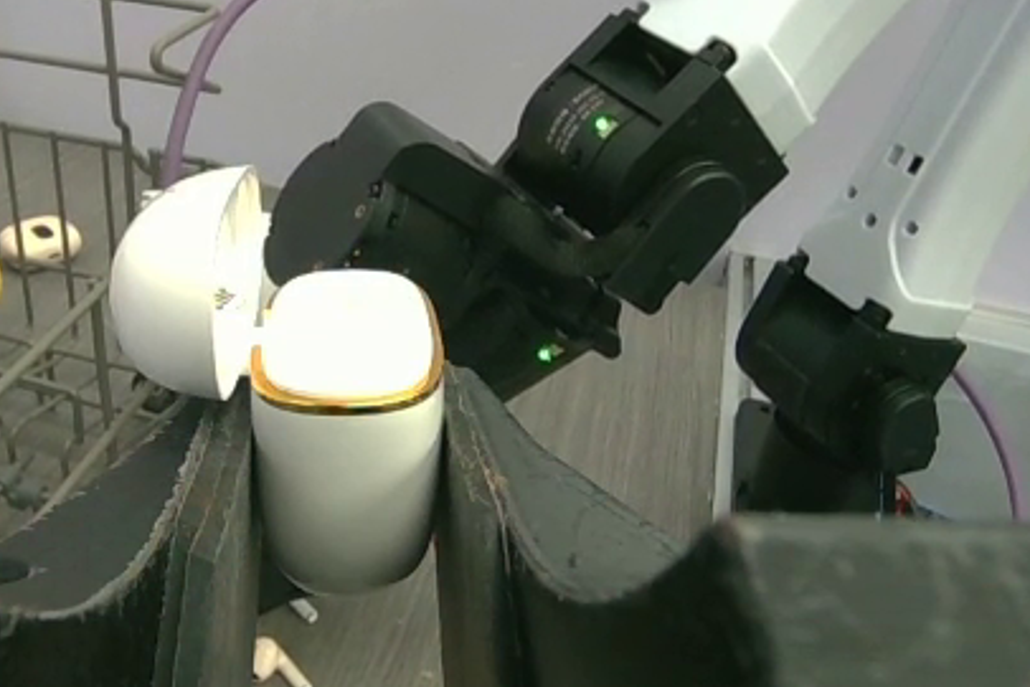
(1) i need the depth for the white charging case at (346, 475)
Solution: I'd estimate 10.8 cm.
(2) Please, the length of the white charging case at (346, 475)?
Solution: Around 3.8 cm, longest side.
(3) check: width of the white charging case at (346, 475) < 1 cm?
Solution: No.
